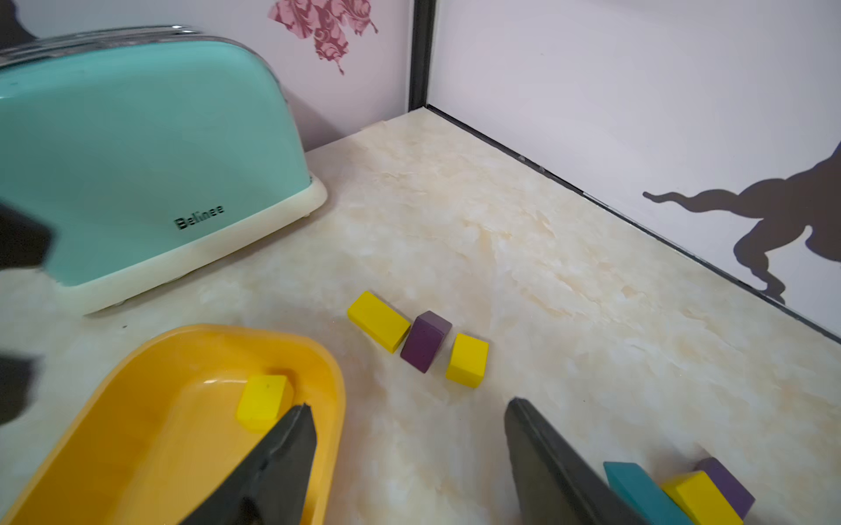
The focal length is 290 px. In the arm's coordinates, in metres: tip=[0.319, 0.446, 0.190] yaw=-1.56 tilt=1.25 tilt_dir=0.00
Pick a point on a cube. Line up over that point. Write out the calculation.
Cube: pixel (465, 370)
Where the gripper would land: (399, 502)
Error right in the image ≈ 0.053 m
Error up in the image ≈ 0.079 m
Image right, in the arm's axes = (cos(yaw), sin(yaw)) = (cos(-1.56), sin(-1.56)) = (0.011, -1.000)
Image up, in the arm's axes = (-sin(yaw), cos(yaw)) = (1.000, 0.011)
Move = error right × image right + error up × image up = 0.053 × (0.011, -1.000) + 0.079 × (1.000, 0.011) = (0.080, -0.052) m
Goal = tip + move = (0.319, 0.446) + (0.080, -0.052) = (0.399, 0.394) m
Length of the move = √(0.080² + (-0.052)²) = 0.095 m
Lined up before moving (within 0.02 m)? 0.095 ≥ 0.02, so no
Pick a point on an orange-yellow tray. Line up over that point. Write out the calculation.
Orange-yellow tray: pixel (153, 443)
Where the gripper would land: (399, 502)
Error right in the image ≈ -0.188 m
Error up in the image ≈ 0.028 m
Image right, in the arm's axes = (cos(yaw), sin(yaw)) = (cos(-1.56), sin(-1.56)) = (0.011, -1.000)
Image up, in the arm's axes = (-sin(yaw), cos(yaw)) = (1.000, 0.011)
Move = error right × image right + error up × image up = -0.188 × (0.011, -1.000) + 0.028 × (1.000, 0.011) = (0.026, 0.188) m
Goal = tip + move = (0.319, 0.446) + (0.026, 0.188) = (0.345, 0.634) m
Length of the move = √(0.026² + 0.188²) = 0.190 m
Lined up before moving (within 0.02 m)? 0.190 ≥ 0.02, so no
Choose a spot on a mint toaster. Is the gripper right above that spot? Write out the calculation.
Mint toaster: pixel (153, 154)
Where the gripper would land: (399, 502)
Error right in the image ≈ -0.223 m
Error up in the image ≈ 0.201 m
Image right, in the arm's axes = (cos(yaw), sin(yaw)) = (cos(-1.56), sin(-1.56)) = (0.011, -1.000)
Image up, in the arm's axes = (-sin(yaw), cos(yaw)) = (1.000, 0.011)
Move = error right × image right + error up × image up = -0.223 × (0.011, -1.000) + 0.201 × (1.000, 0.011) = (0.199, 0.225) m
Goal = tip + move = (0.319, 0.446) + (0.199, 0.225) = (0.518, 0.671) m
Length of the move = √(0.199² + 0.225²) = 0.300 m
Lined up (within 0.02 m)? 0.300 ≥ 0.02, so no
